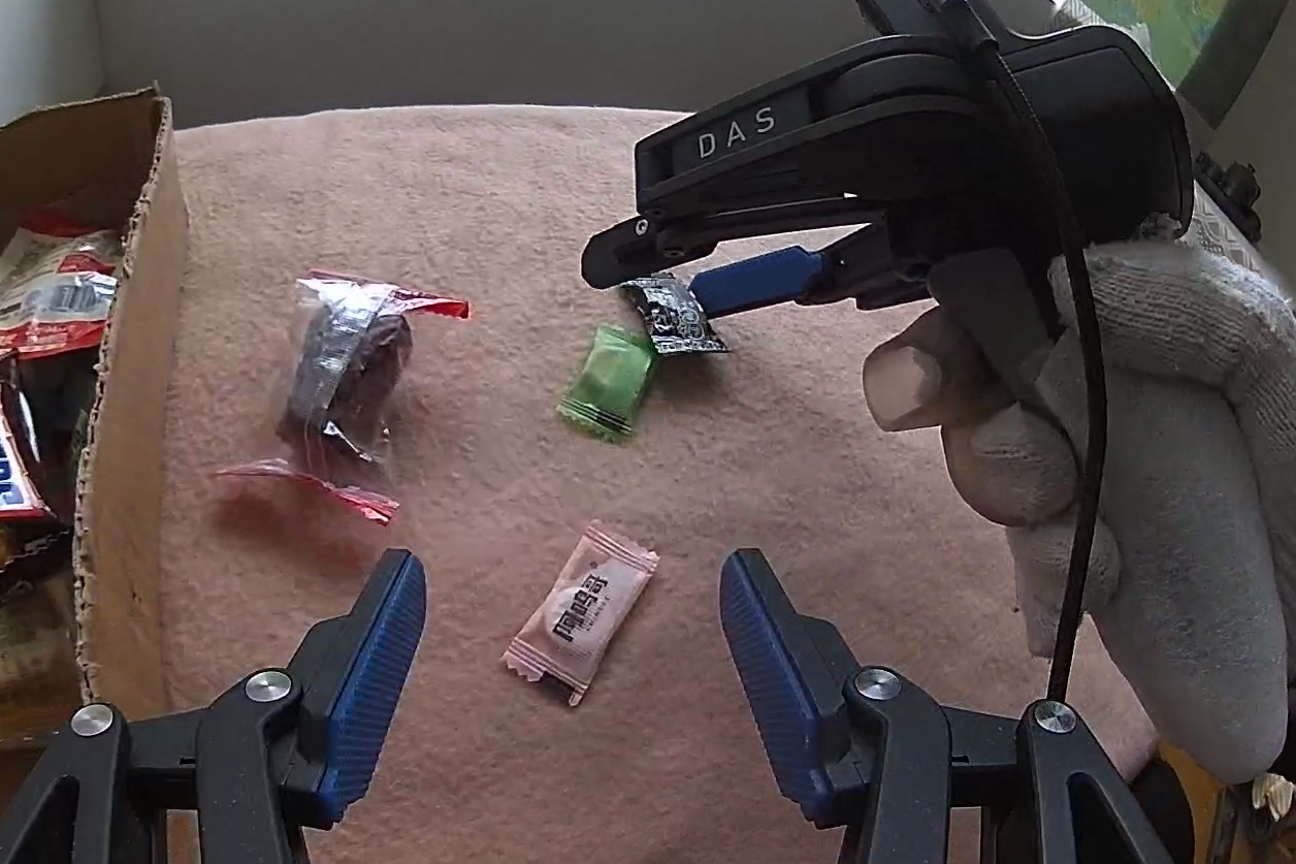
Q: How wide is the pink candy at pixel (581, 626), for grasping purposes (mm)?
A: 21 mm
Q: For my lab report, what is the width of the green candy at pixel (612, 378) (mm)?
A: Probably around 24 mm.
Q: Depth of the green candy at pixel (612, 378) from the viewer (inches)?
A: Its depth is about 8.2 in.
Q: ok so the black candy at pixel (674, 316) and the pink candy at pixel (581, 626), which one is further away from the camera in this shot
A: The black candy.
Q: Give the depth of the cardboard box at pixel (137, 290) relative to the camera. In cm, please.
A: About 13.1 cm.
